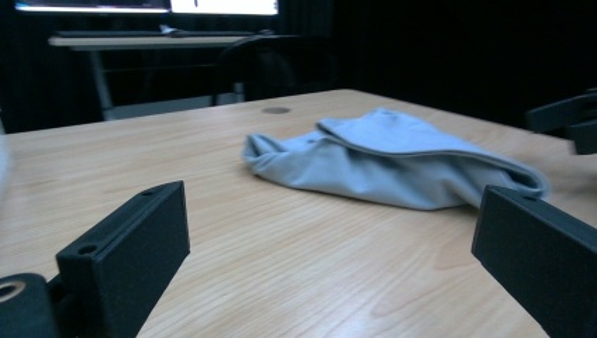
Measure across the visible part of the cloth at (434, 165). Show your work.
Real size ≈ 24.0 cm
Edges: (255, 134), (548, 185)
Size in pixels = √((548 - 255)² + (185 - 134)²) = 297 px
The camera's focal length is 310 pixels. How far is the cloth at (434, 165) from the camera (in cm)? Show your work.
Depth = focal length · real size / size in pixels = 310 · 24.0 / 297 = 25.1 cm
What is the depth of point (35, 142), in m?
0.378
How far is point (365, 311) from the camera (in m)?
0.159
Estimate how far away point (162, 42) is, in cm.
123.8
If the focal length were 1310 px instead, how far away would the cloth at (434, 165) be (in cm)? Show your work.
Depth = focal length · real size / size in pixels = 1310 · 24.0 / 297 = 105.9 cm
